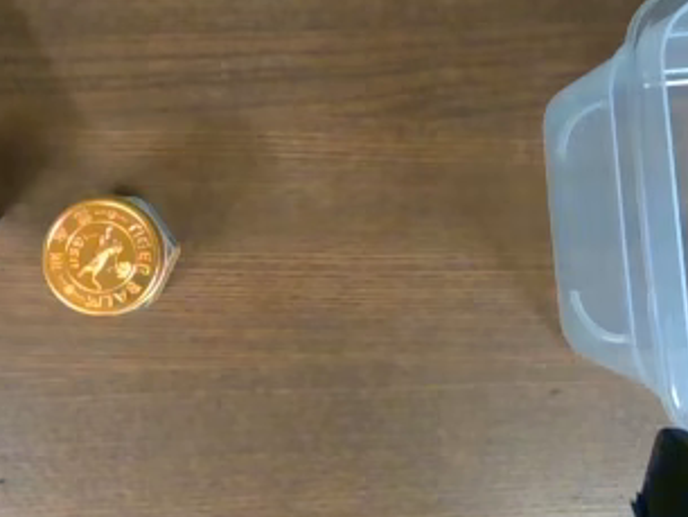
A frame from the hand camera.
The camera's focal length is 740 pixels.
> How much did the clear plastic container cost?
The photo can't show what it cost, so I can't tell.
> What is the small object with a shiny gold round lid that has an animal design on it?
It is a small jar of tiger balm.
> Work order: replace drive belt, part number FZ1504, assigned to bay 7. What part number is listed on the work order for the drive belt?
FZ1504
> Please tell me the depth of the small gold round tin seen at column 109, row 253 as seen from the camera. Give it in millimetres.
233 millimeters
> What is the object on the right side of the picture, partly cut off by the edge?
It is a clear plastic container.
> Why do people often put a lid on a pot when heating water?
A lid keeps heat in, so the water boils faster.
